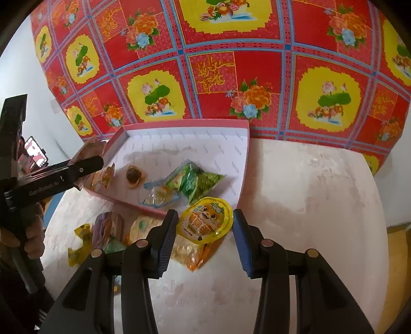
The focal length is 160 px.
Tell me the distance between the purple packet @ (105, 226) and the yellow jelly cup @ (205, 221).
Roughly 6.2 inches in a straight line.
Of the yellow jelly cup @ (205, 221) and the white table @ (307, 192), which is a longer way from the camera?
It would be the white table.
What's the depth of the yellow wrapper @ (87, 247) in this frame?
Close to 6.3 inches.
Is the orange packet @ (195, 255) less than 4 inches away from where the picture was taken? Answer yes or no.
No.
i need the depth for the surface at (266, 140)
9.9 inches or so.
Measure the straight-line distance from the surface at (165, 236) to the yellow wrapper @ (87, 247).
Just about 7.2 inches.
